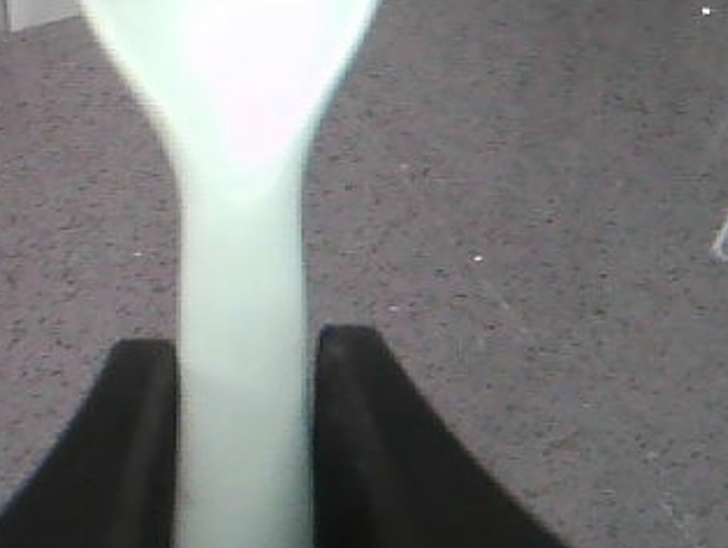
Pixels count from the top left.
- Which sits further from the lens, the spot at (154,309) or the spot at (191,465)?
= spot at (154,309)
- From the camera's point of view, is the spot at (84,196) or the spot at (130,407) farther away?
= spot at (84,196)
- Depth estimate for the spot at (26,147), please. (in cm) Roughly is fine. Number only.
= 62
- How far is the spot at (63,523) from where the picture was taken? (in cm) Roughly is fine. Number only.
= 8
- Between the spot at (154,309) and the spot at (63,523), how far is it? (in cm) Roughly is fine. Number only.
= 49
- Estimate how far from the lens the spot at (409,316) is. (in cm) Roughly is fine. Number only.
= 58
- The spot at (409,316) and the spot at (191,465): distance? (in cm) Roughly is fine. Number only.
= 47
